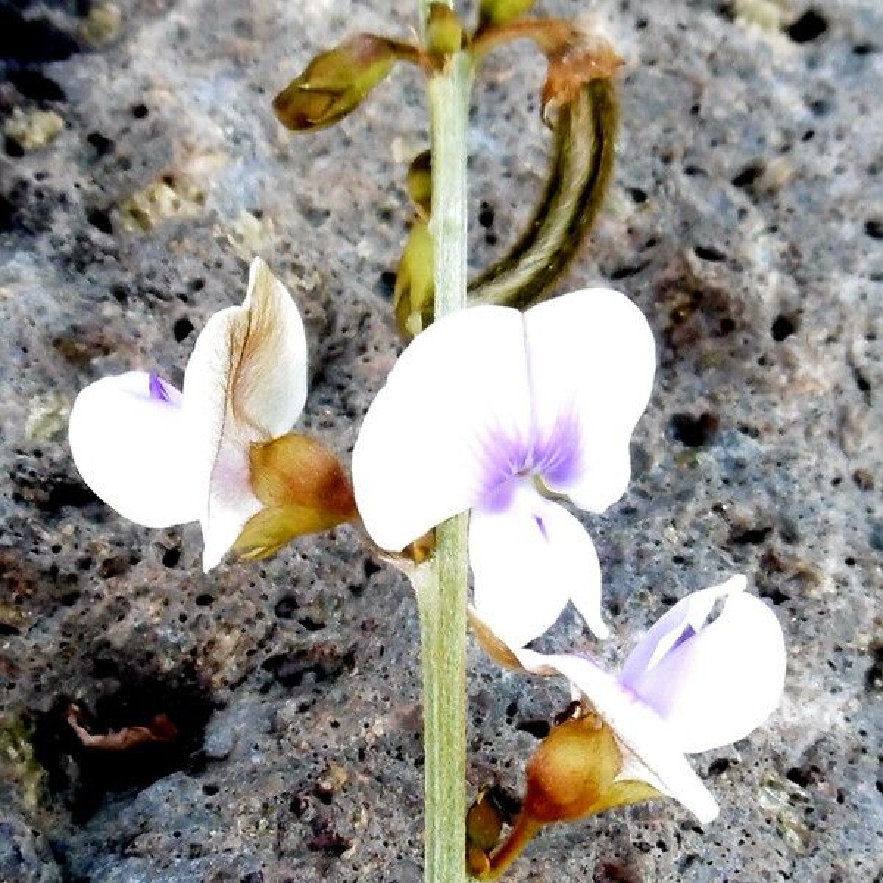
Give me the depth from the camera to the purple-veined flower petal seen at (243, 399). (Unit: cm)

8.2cm

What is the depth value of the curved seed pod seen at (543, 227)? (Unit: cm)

8.9cm

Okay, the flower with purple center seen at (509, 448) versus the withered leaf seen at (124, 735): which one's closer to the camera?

the flower with purple center

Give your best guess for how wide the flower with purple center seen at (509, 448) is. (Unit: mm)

12mm

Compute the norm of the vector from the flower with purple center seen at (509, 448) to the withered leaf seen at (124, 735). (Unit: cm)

3.0cm

